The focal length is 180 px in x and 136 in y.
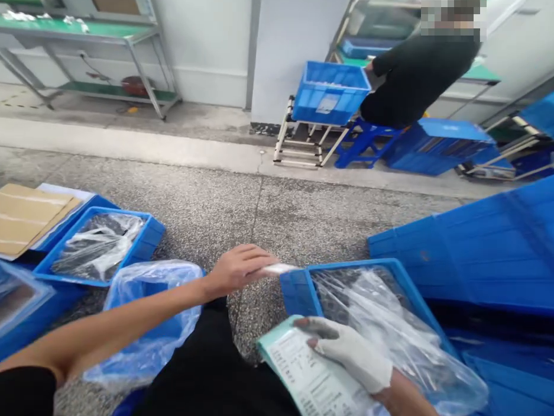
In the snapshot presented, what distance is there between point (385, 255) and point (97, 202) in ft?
7.020

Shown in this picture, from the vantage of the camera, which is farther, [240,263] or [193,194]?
[193,194]

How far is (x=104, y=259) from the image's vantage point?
0.911 m

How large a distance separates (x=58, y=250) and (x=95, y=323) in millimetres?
1270

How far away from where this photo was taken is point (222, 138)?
2.079 m

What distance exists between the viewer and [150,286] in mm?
1167

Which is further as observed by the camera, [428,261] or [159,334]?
[428,261]

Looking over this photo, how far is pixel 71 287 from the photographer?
88.5 centimetres

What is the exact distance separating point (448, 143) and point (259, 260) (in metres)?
2.400

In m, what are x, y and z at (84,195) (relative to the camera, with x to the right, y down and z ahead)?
(-1.336, -0.110, 1.074)

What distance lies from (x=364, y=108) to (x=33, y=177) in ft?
10.396

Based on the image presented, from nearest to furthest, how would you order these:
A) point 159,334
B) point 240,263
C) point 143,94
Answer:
point 240,263 < point 159,334 < point 143,94

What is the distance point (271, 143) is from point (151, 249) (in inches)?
74.76

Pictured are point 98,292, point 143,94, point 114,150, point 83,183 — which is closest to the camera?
point 98,292

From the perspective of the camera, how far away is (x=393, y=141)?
1.960 metres

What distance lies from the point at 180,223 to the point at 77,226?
0.623m

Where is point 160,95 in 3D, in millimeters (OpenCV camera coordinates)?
(-1397, -1799, 1975)

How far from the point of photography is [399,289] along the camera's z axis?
881 mm

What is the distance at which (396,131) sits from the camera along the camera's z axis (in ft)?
6.166

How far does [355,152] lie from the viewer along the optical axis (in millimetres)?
2064

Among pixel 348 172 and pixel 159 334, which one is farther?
pixel 348 172

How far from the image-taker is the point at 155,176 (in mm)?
1567

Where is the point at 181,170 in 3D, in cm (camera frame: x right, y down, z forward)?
(-92.8, -48.1, 164.6)
